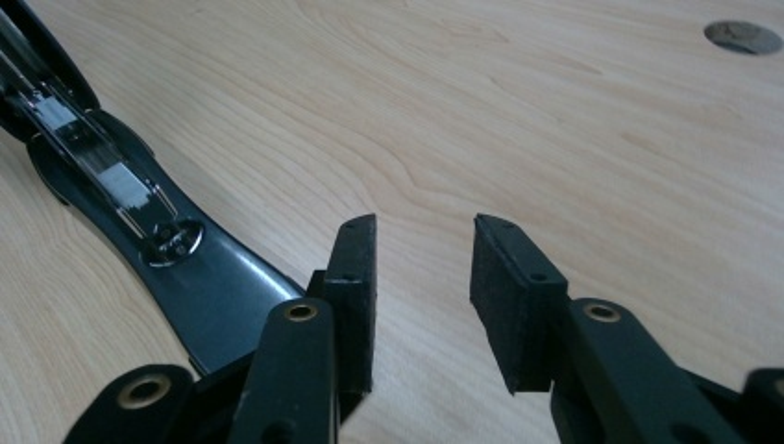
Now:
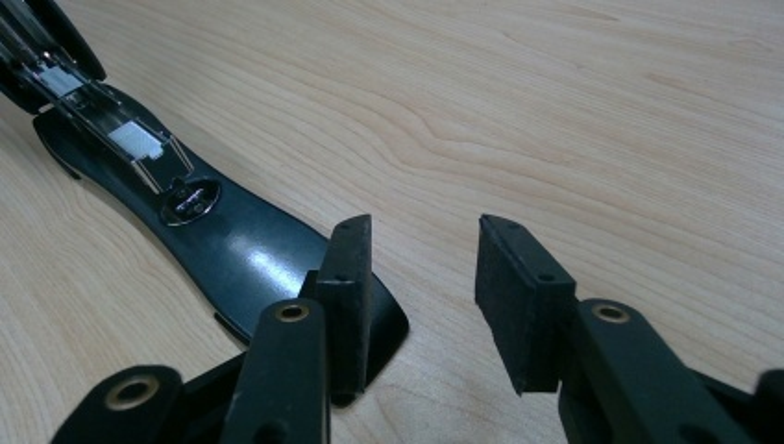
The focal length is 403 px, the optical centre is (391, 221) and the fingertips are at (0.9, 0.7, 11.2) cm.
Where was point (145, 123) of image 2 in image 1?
[133, 168]
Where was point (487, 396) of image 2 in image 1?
out of view
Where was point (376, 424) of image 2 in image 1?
out of view
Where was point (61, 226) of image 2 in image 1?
[48, 254]
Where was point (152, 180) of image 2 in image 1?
[136, 226]
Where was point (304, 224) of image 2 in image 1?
[281, 272]
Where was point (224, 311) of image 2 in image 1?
[197, 358]
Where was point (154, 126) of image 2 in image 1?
[141, 172]
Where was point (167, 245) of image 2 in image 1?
[148, 285]
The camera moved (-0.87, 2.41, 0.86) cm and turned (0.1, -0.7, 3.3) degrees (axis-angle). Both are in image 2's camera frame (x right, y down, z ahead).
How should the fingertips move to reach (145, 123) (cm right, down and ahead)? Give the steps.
In image 1: (133, 168)
Lens distortion: small
With the camera's turn undone = (133, 168) rotated by (-0.1, 0.7, -3.3) degrees = (137, 184)
Shift in y = 184 - 123 = 61 px
Pixels from centre = 184 - 221 = -37 px
Depth = (focal length · move down - pixels from centre · move ahead) / shift = (403 · 2.41 - (-37) · 0.86) / 61 = (971.23 - (-31.82)) / 61 = 1003.05 / 61 = 16.4 cm
Right of the camera = (x - centre x) · depth / focal length = (145 - 391) · 16.4 / 403 = -10.0 cm
Down from the camera = (y - centre y) · depth / focal length = (123 - 221) · 16.4 / 403 = -4.0 cm
From the fingertips = (right, down, depth) - fingertips = (-10.0, -4.0, 16.4) - (0.9, 0.7, 11.2) = (-10.9, -4.7, 5.2) cm
Would closing now pinch that exact spot? no
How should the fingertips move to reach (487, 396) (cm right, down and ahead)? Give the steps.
In image 1: out of view, so can't triangulate
Depth ≈ 13.2 cm
Right of the camera = (x - centre x) · depth / focal length = (487 - 391) · 13.2 / 403 = 3.1 cm
Down from the camera = (y - centre y) · depth / focal length = (396 - 221) · 13.2 / 403 = 5.7 cm
From the fingertips = (right, down, depth) - fingertips = (3.1, 5.7, 13.2) - (0.9, 0.7, 11.2) = (2.2, 5.0, 2.0) cm
Would closing now pinch that exact spot? no
